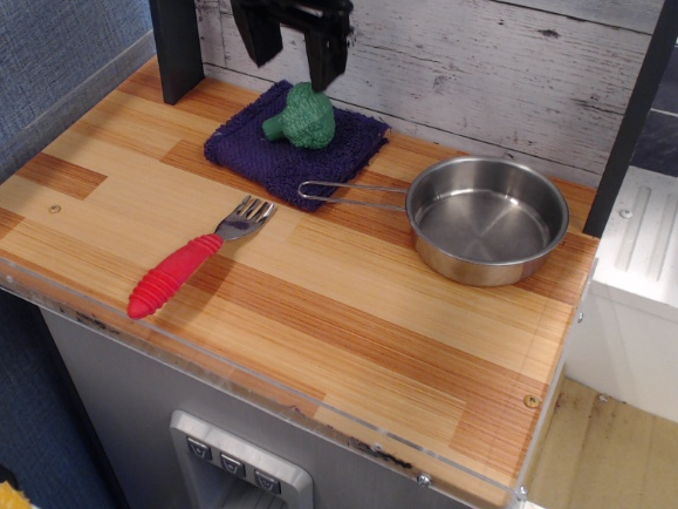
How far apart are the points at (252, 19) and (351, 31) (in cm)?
7.8
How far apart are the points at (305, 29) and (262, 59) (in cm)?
5.9
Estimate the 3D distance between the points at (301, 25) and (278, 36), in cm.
5.6
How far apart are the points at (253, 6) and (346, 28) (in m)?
0.075
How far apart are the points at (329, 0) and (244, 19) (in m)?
0.072
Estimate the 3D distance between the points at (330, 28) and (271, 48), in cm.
8.1
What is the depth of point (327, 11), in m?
0.421
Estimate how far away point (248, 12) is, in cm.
46.8
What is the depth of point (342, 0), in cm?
42.2
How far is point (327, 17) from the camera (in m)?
0.432
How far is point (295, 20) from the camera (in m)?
0.450
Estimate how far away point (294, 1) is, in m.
0.430
